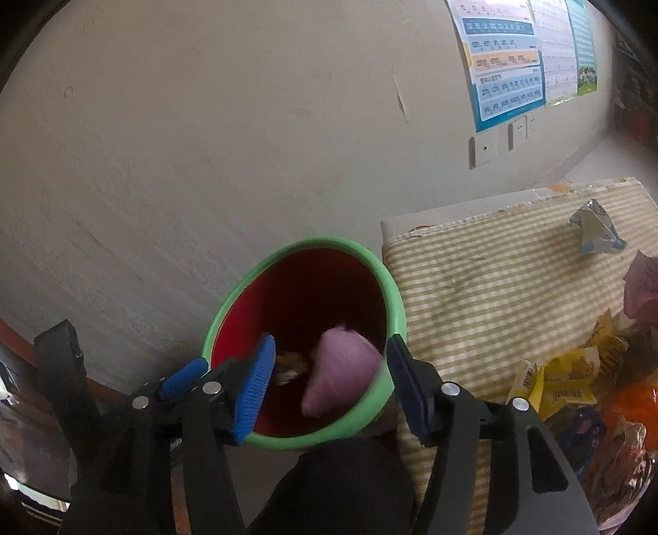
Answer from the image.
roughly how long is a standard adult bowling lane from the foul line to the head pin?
it's about 60 feet, or a bit over 18 metres.
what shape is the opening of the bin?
the opening is round.
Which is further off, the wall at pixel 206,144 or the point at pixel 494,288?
wall
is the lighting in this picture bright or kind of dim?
it's kind of dim, with soft and uneven light across the scene.
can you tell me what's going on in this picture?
a gripper with two black arms is held over a green-rimmed bin with something pink inside, next to a checked cloth covered in crumpled wrappers and packets.
